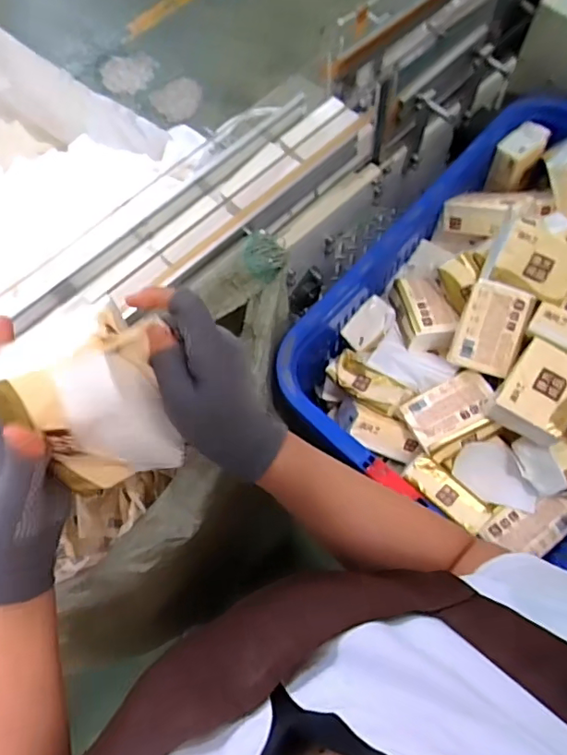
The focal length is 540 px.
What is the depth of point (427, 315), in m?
0.83
